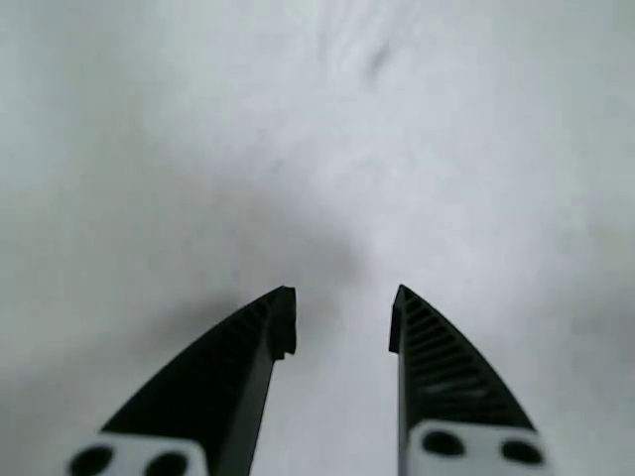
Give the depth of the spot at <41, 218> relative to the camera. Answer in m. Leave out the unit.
0.14

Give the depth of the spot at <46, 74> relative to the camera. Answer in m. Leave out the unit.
0.14

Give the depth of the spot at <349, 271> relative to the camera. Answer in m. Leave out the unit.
0.14

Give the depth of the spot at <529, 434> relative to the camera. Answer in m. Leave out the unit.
0.08

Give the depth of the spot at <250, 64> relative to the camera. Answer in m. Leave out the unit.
0.15

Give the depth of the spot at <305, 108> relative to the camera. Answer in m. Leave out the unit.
0.15

